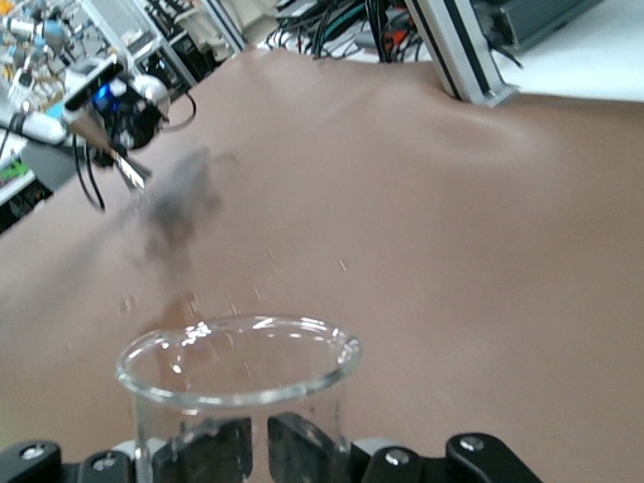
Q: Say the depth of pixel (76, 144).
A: Approx. 28.5 in.
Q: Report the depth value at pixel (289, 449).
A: Approx. 3.9 in.
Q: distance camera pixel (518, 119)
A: Approx. 17.6 in.
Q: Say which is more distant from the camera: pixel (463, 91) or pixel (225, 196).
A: Pixel (225, 196).
